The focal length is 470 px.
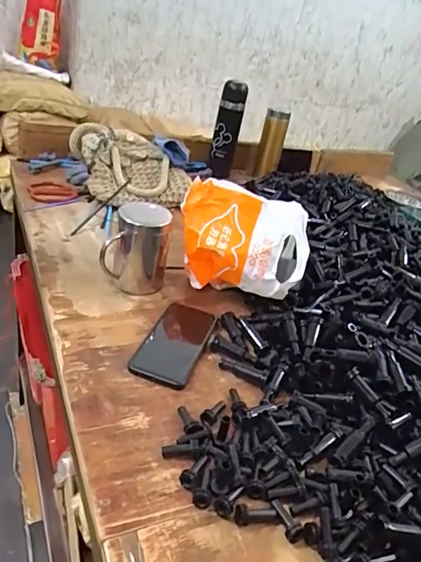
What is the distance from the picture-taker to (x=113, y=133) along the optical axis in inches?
39.74

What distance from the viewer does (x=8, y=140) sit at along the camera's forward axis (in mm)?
2102

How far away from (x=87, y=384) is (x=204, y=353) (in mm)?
157

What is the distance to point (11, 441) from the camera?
1.261m

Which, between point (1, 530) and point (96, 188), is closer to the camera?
point (96, 188)

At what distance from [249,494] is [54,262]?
1.513 ft

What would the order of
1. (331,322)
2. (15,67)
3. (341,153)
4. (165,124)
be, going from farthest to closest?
1. (165,124)
2. (15,67)
3. (341,153)
4. (331,322)

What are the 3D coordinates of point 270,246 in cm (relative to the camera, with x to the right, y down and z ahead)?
(8.6, -4.9, 66.8)

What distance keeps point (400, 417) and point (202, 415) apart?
0.765 feet

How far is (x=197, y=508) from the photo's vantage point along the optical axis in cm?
43.3

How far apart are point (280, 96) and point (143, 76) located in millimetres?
807

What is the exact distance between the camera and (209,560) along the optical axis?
39.8cm

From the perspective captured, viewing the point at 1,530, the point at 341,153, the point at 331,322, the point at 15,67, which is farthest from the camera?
the point at 15,67

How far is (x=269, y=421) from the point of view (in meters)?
0.508

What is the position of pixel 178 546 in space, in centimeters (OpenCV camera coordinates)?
(-2.8, 22.9, 40.3)

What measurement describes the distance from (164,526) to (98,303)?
333mm

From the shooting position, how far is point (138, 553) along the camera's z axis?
0.390 metres

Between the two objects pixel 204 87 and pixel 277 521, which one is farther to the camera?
pixel 204 87

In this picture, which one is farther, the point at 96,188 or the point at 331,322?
the point at 96,188

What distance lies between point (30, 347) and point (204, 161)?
0.620 m

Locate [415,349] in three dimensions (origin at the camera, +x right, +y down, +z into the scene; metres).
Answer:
(0.272, 0.090, 0.619)

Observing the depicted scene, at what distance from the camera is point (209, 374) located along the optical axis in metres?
0.586

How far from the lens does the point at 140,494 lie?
43.5cm
